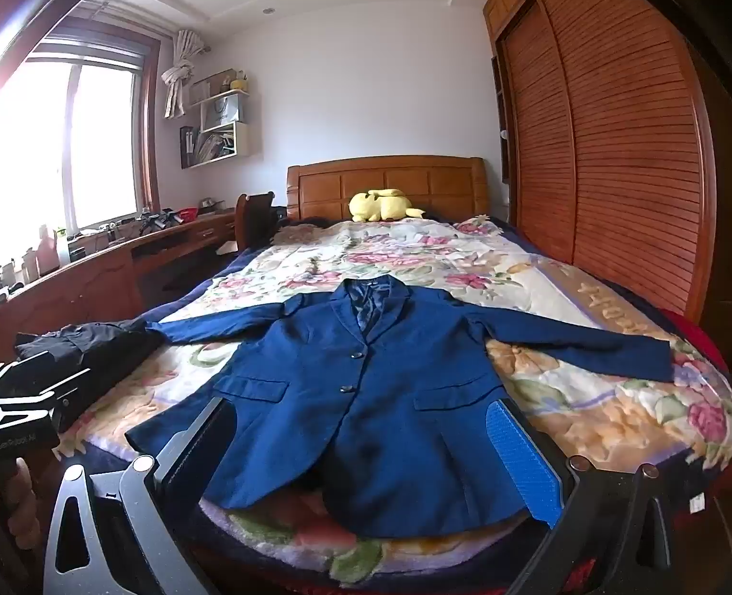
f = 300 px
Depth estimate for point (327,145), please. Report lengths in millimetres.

2042

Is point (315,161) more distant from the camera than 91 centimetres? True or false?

true

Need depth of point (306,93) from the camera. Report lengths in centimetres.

192

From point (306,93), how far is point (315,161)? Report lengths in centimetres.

60

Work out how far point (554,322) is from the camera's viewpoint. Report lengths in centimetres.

45

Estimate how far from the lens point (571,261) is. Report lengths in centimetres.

103

